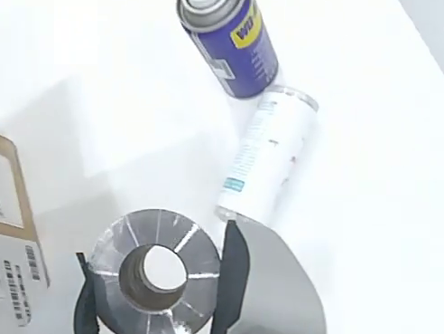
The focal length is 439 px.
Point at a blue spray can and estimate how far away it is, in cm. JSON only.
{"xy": [230, 32], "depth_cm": 25.4}
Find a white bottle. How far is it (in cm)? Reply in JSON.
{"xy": [265, 156], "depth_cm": 28.3}
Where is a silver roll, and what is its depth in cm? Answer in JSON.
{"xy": [168, 314], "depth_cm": 11.8}
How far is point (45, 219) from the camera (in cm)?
40.5
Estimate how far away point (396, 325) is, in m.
0.274
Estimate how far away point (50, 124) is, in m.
0.419
